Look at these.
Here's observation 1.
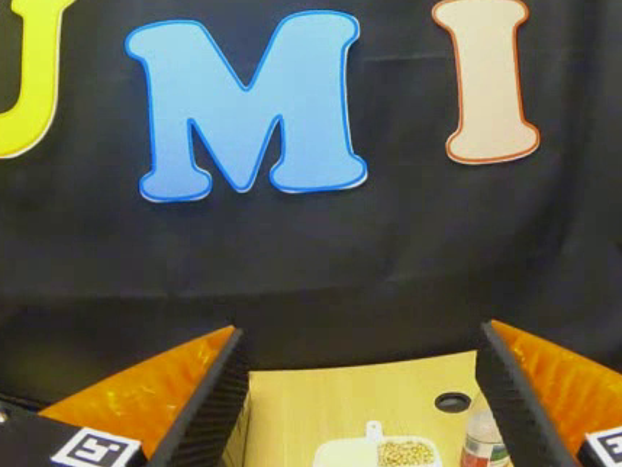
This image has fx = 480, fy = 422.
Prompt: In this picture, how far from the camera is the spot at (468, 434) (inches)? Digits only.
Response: 16.4

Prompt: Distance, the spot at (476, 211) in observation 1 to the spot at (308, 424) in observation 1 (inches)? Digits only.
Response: 16.7

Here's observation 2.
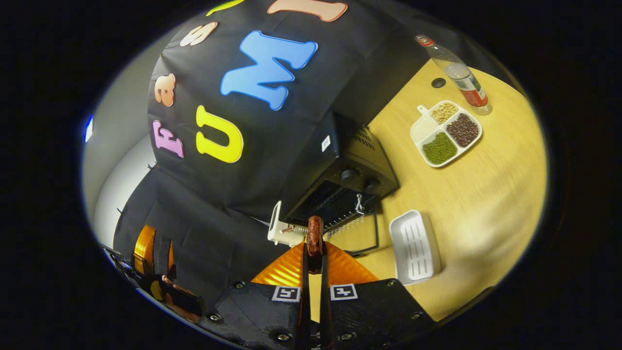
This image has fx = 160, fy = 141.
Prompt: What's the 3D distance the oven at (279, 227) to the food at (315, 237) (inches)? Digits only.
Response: 23.8

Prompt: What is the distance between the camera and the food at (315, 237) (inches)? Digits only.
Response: 4.4

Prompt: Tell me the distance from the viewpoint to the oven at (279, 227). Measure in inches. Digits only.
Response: 26.1

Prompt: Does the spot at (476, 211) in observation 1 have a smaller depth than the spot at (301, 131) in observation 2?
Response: no

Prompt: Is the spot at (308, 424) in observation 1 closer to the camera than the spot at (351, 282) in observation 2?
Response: no

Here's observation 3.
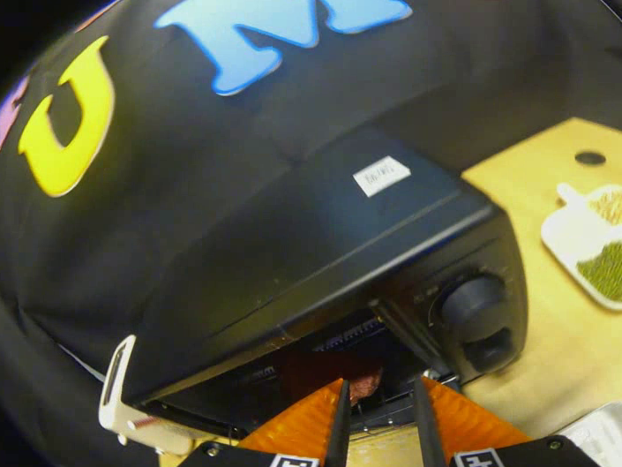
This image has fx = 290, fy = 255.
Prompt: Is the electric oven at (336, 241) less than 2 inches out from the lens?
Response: no

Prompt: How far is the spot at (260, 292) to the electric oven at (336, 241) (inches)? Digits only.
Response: 2.0

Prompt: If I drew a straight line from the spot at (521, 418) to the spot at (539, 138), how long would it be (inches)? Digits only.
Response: 19.9

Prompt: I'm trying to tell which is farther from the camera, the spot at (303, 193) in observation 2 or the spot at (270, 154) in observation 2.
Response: spot at (270, 154) in observation 2

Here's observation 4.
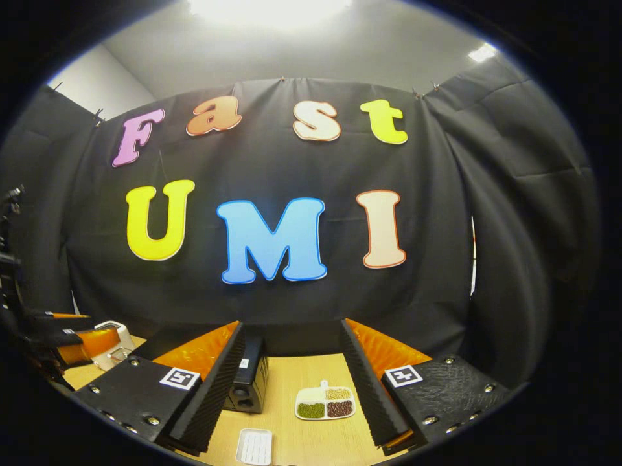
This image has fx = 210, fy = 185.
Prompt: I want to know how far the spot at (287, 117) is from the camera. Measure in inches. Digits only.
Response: 25.0

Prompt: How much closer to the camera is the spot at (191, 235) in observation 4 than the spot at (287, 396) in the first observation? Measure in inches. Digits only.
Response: 3.6

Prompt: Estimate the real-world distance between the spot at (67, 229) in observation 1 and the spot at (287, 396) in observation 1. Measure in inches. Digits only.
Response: 17.0

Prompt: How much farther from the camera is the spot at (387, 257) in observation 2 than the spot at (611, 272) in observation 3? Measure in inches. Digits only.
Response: 5.2

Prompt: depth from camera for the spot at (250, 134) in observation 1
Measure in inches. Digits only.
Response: 23.9

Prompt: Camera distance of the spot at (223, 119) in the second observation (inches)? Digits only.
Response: 20.9

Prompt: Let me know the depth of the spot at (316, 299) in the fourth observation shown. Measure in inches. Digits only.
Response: 24.2

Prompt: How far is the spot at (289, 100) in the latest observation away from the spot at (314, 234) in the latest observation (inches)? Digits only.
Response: 23.1

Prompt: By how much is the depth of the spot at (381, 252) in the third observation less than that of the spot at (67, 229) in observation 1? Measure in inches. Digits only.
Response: 21.0

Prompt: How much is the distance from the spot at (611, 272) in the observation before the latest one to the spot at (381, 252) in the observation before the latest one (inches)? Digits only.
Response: 9.9

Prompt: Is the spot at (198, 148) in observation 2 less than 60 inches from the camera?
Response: yes

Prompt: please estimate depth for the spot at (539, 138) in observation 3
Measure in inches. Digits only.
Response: 14.2

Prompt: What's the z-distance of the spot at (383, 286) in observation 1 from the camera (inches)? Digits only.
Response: 26.9

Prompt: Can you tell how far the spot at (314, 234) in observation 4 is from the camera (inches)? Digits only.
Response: 24.5

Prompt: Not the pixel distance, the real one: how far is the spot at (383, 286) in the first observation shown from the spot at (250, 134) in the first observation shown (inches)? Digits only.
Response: 12.4

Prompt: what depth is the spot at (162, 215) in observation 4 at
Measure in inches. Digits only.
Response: 22.4

